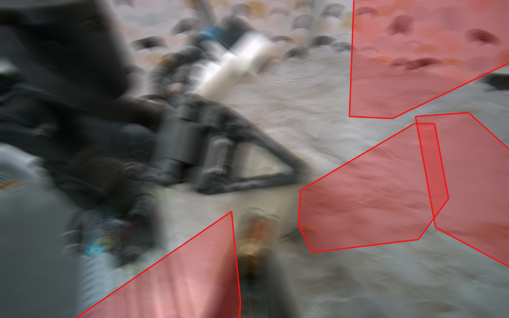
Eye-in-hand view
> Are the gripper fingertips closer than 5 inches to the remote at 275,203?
yep
